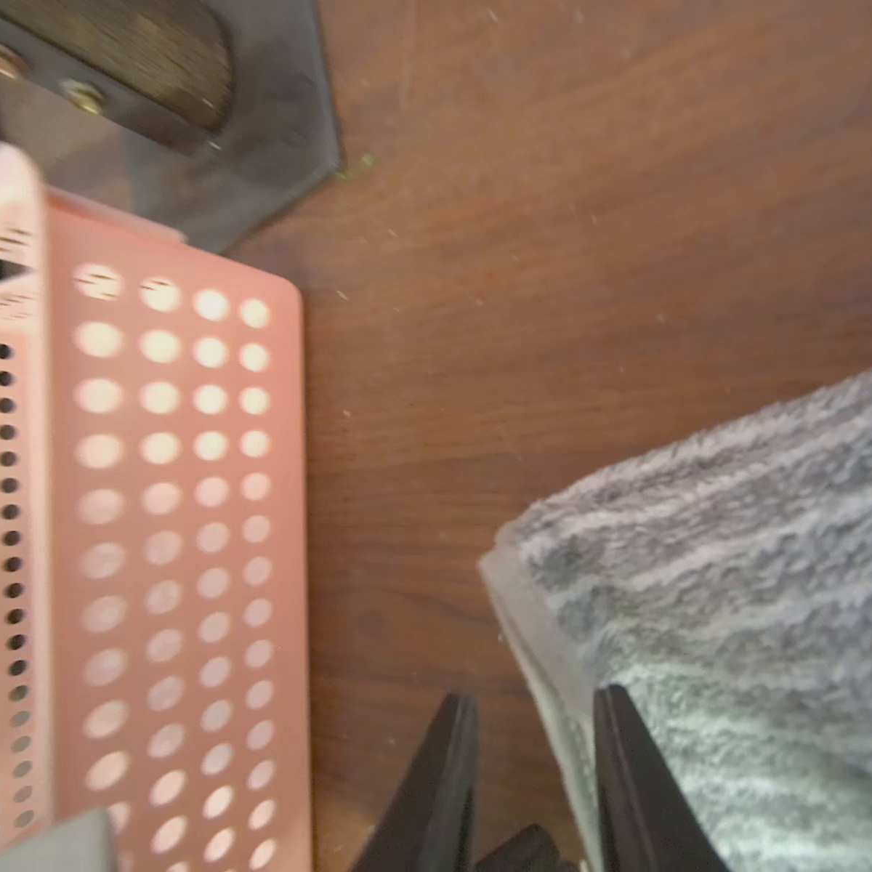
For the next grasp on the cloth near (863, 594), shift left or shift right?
right
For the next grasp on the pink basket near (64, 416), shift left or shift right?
left
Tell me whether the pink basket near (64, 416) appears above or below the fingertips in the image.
above
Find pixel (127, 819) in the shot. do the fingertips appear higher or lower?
higher
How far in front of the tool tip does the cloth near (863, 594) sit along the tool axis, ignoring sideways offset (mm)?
16 mm
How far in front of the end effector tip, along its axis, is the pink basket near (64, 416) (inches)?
2.2 in
